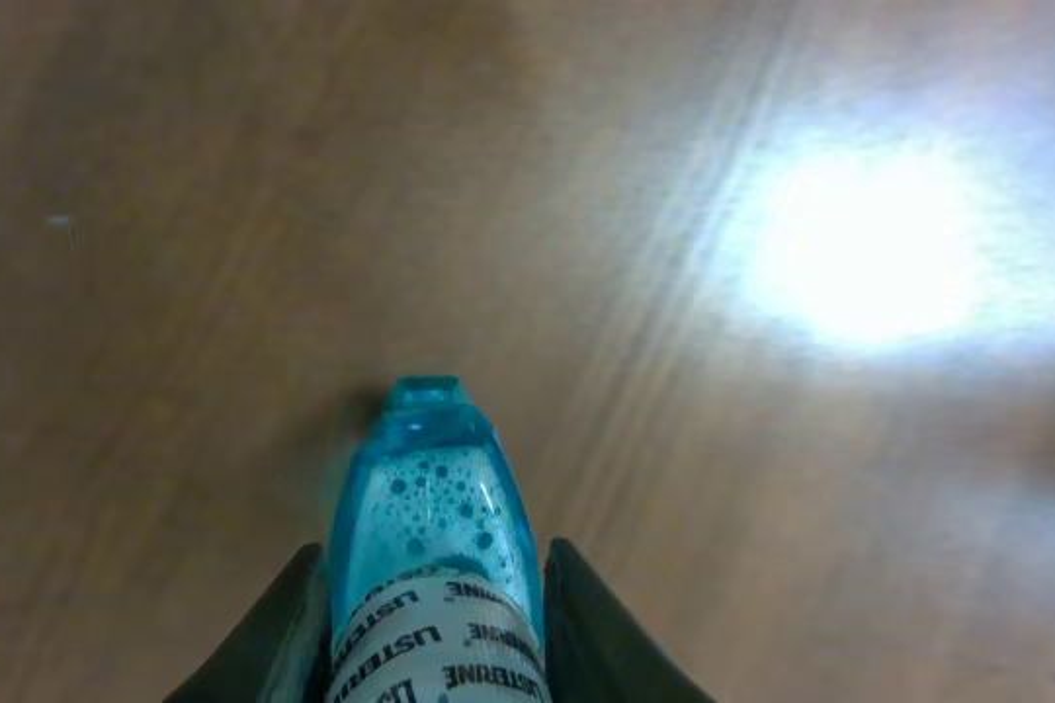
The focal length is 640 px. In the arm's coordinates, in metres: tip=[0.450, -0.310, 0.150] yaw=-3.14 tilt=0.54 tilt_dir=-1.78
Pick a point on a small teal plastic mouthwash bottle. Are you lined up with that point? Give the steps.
Small teal plastic mouthwash bottle: at (436, 637)
Spot straight below the gripper: (438, 576)
Gap right in the image ≈ -0.003 m
Gap up in the image ≈ -0.002 m
Image right, in the arm's axes = (cos(yaw), sin(yaw)) = (cos(-3.14), sin(-3.14)) = (-1.000, -0.002)
Image up, in the arm's axes = (-sin(yaw), cos(yaw)) = (0.002, -1.000)
Move = gap right × image right + gap up × image up = -0.003 × (-1.000, -0.002) + (-0.002) × (0.002, -1.000) = (0.003, 0.002) m
Target = tip + move = (0.450, -0.310) + (0.003, 0.002) = (0.453, -0.308) m
Distance to move = √(0.003² + 0.002²) = 0.004 m
Lined up (within 0.02 m)? 0.004 < 0.02, so yes
